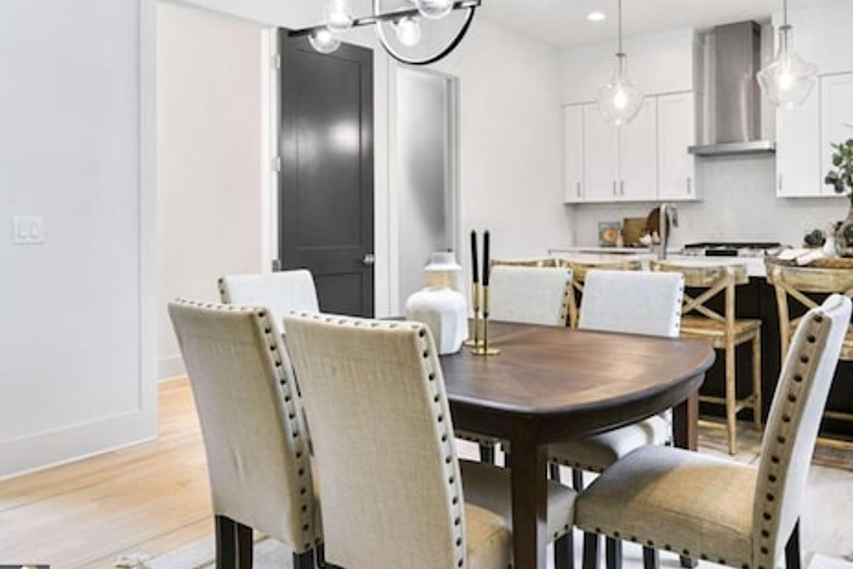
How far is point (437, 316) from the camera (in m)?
2.041
